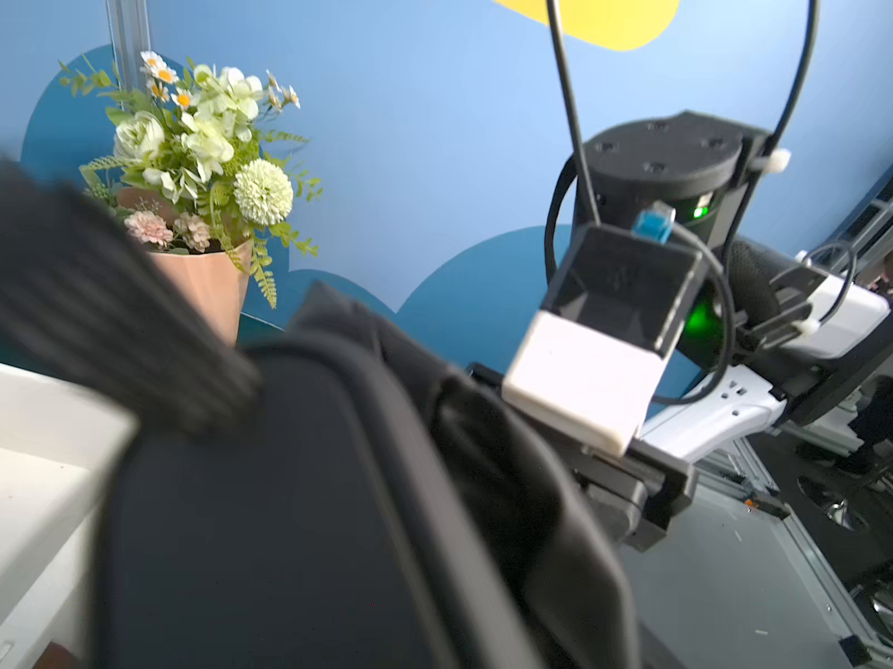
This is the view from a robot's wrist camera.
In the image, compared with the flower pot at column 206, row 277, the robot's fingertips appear lower.
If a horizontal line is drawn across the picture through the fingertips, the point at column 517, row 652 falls below it.
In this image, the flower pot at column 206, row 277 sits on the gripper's left.
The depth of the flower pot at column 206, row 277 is 43.4 cm.
